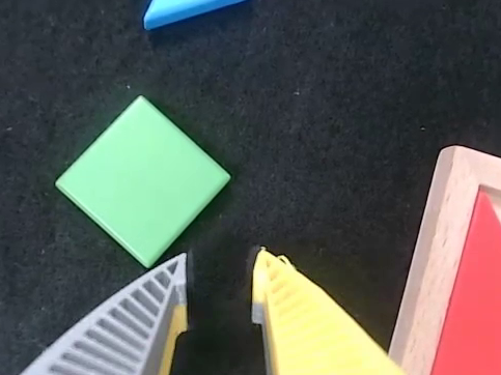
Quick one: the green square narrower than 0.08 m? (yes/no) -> yes
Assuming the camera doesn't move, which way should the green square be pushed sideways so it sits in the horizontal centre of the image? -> right
